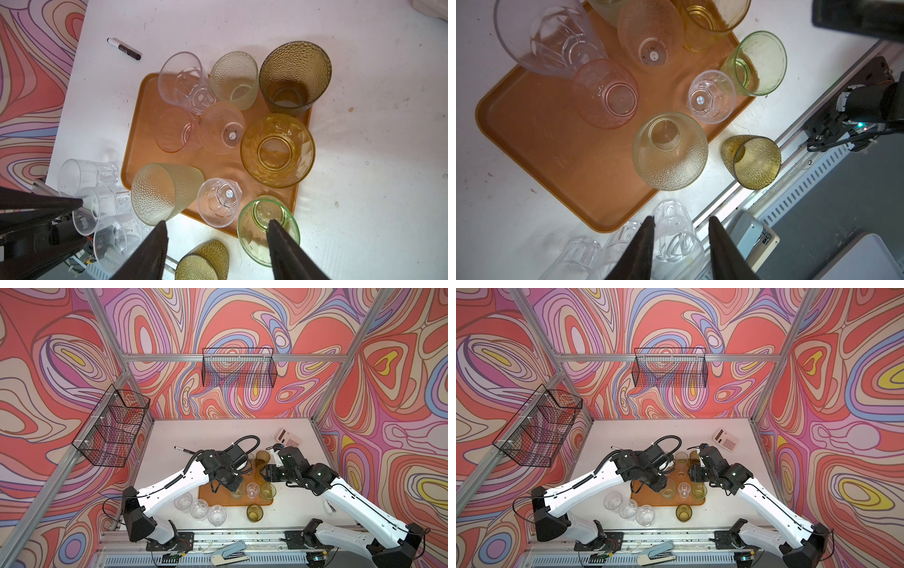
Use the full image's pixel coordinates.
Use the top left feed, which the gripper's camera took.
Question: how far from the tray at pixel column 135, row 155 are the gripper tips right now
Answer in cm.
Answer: Approx. 35.0 cm

